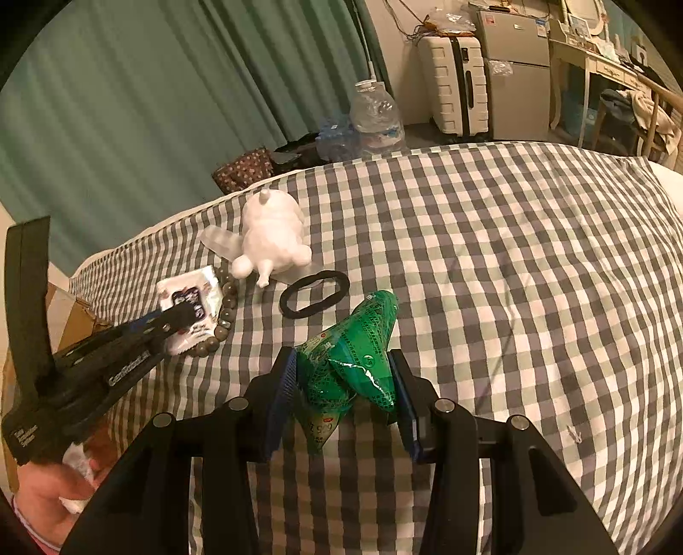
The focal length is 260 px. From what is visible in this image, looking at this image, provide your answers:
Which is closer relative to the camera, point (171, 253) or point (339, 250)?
point (339, 250)

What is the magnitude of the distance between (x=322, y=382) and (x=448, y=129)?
4.661ft

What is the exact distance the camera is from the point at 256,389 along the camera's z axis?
81mm

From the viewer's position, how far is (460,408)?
71 mm

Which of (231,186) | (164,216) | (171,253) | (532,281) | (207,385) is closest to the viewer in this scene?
(532,281)

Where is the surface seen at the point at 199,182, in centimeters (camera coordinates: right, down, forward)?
(-66.3, -47.7, 102.1)

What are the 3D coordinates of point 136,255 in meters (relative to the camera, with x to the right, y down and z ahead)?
(-0.297, -0.044, 0.291)

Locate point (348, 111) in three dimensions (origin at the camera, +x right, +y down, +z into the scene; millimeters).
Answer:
(41, -1147, 1455)

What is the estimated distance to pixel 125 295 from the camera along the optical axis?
267 millimetres

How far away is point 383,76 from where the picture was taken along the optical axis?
118.2 centimetres

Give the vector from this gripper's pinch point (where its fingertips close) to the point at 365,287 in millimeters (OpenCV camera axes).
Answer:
(13, -35, 35)

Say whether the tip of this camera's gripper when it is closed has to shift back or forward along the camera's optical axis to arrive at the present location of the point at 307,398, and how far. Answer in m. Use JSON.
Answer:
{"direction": "back", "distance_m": 0.032}

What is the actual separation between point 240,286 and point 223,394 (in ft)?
0.28

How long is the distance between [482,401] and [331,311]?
10.3 cm

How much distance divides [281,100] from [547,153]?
1746 millimetres

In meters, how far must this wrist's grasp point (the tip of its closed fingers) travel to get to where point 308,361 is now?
0.03

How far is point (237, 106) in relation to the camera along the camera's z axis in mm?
1243

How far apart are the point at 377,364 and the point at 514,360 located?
8.1 centimetres

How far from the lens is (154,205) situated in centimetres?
75.6

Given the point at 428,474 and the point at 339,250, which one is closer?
the point at 428,474

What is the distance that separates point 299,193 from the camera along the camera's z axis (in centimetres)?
22.0

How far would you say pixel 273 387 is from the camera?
8.2 cm

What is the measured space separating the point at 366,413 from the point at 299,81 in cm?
180.8

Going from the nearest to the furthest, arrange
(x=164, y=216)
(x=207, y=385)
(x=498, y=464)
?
(x=498, y=464) < (x=207, y=385) < (x=164, y=216)

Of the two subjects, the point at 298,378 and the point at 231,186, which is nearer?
the point at 298,378

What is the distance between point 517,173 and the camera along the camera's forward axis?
0.542ft

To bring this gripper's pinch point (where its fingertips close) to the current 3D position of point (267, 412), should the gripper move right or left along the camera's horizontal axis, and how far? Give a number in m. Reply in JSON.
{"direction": "left", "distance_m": 0.024}
